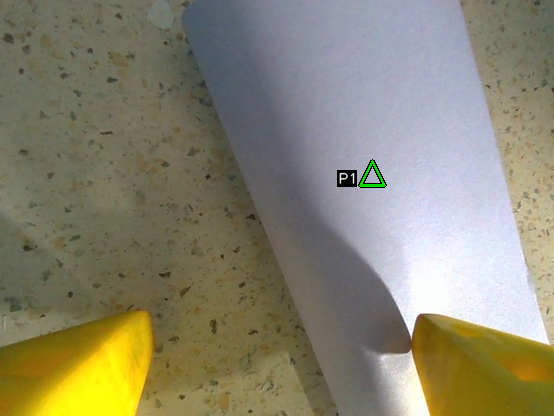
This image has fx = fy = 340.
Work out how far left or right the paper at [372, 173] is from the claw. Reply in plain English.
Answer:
Best guess: 2.4 centimetres right.
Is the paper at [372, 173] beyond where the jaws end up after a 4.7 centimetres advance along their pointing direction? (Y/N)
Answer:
N
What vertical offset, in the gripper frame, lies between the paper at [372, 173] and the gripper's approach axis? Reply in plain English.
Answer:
Moving 3.9 centimetres up aligns it.
